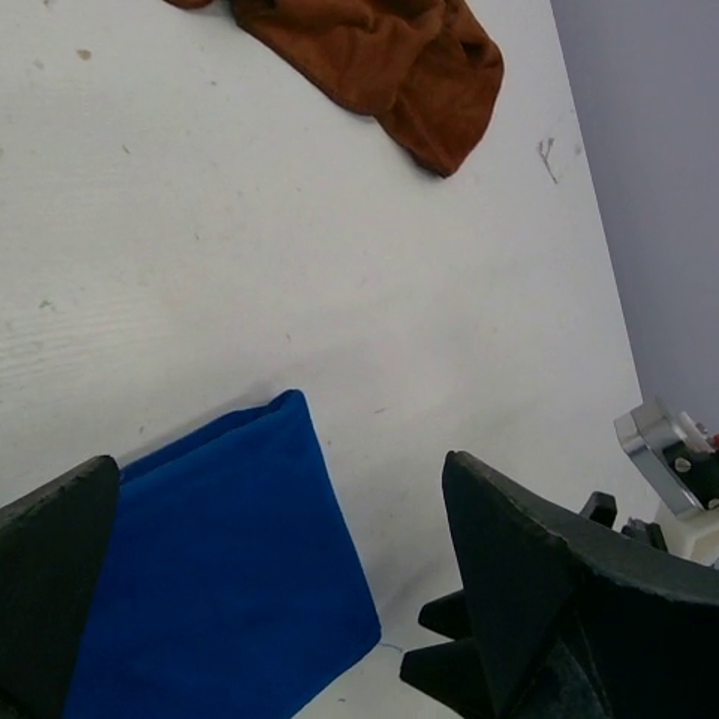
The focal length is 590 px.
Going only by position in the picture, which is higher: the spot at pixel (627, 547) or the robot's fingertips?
The robot's fingertips are higher in the picture.

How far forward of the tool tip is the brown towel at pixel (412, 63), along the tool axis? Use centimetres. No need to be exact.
Something like 33 centimetres.

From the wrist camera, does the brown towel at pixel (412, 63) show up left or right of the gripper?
The brown towel at pixel (412, 63)? right.

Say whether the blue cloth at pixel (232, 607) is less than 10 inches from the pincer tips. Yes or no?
yes

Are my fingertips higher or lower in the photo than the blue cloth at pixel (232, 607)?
The fingertips are higher in the photo.

